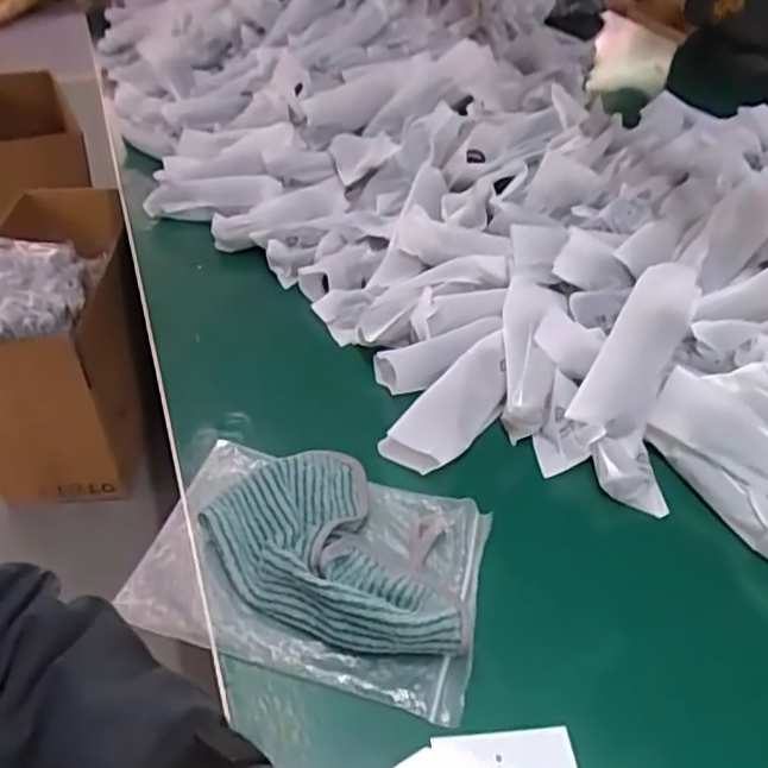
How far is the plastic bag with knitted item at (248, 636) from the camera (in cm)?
45.5
